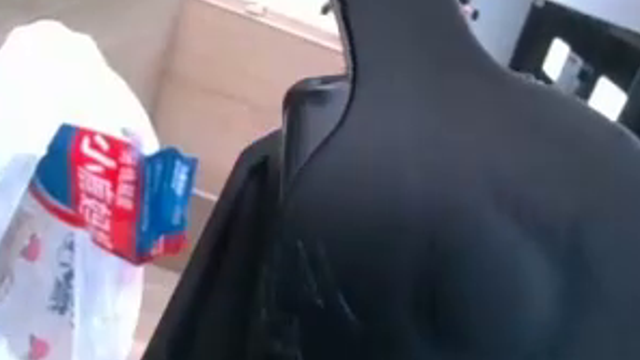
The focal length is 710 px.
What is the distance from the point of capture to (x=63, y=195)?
60.8 centimetres

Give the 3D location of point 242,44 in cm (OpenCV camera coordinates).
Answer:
(-10.8, -19.0, 99.7)

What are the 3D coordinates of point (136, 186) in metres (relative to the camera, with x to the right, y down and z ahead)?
(-0.151, 0.006, 0.586)

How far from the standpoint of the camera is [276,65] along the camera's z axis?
100.2cm

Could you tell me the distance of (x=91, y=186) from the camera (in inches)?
23.46

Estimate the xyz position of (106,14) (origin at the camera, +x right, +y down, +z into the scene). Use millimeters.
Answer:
(-224, -174, 749)

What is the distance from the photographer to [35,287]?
2.176 feet

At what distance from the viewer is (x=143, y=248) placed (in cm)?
63.8

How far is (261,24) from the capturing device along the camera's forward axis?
3.244 ft

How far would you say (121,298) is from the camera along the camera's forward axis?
0.667 metres

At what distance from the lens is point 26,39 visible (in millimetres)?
546

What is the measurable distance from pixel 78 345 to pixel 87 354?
0.011 metres

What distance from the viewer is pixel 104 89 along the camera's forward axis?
0.591 metres
